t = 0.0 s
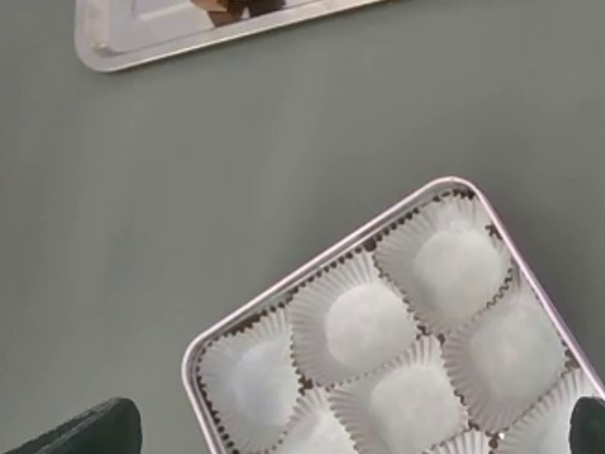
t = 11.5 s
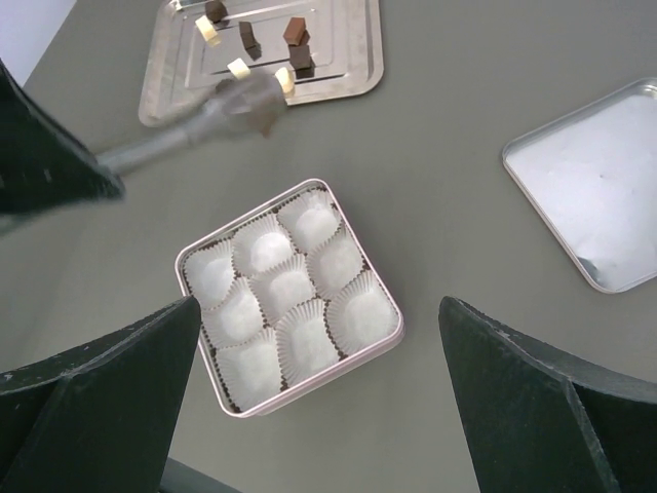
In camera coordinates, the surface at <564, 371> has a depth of 8 centimetres.
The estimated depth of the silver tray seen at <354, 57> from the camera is 53 centimetres.
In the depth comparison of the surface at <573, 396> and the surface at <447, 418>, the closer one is the surface at <573, 396>.
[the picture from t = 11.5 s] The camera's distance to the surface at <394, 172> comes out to 46 centimetres.
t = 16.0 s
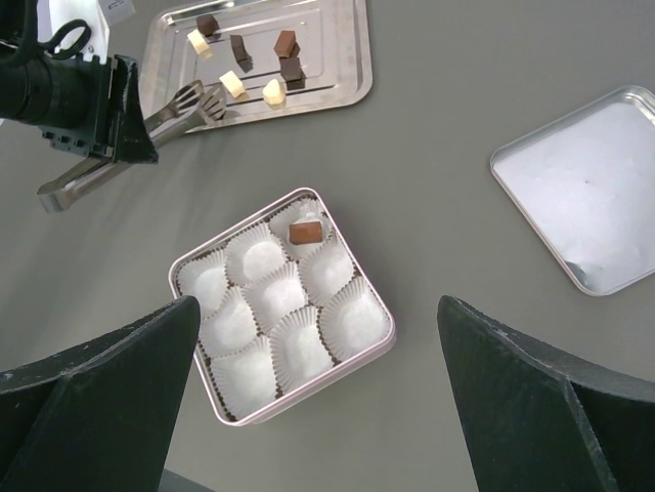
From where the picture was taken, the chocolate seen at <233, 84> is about 55 centimetres away.
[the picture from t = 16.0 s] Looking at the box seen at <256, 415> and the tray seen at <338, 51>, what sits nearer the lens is the box.
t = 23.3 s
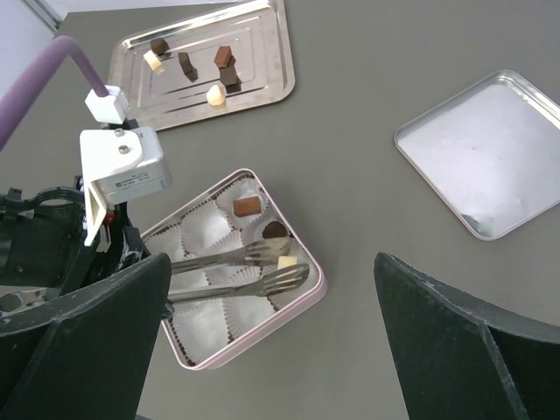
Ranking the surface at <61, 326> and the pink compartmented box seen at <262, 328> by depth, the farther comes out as the pink compartmented box seen at <262, 328>.
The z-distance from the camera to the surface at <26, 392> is 6 centimetres.
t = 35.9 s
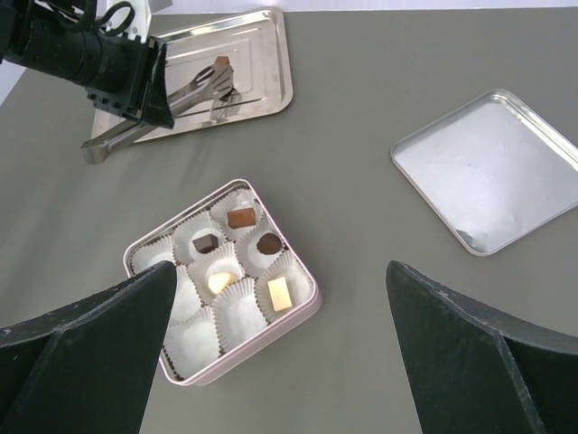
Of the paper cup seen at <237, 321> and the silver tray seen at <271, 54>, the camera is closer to the paper cup.
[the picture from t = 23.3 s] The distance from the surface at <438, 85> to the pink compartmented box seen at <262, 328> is 41 centimetres.
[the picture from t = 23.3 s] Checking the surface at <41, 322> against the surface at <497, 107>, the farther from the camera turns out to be the surface at <497, 107>.
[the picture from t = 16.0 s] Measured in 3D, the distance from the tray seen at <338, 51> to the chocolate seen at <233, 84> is 15 centimetres.
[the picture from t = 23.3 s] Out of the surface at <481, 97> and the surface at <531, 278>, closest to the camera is the surface at <531, 278>.
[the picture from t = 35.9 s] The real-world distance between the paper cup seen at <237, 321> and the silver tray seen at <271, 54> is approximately 45 centimetres.
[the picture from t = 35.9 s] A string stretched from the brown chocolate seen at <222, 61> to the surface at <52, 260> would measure 41 centimetres.
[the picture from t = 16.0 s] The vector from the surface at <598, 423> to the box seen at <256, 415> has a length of 33 centimetres.
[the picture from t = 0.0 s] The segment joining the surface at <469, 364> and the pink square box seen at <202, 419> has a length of 14 centimetres.
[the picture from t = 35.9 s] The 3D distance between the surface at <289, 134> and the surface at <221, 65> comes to 17 centimetres.
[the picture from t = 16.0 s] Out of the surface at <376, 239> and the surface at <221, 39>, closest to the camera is the surface at <376, 239>.
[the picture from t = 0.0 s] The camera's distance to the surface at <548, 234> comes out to 38 centimetres.
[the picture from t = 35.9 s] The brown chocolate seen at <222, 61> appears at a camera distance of 60 centimetres.
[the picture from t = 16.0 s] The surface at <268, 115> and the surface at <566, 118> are 36 centimetres apart.
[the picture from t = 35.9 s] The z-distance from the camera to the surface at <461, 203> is 43 centimetres.
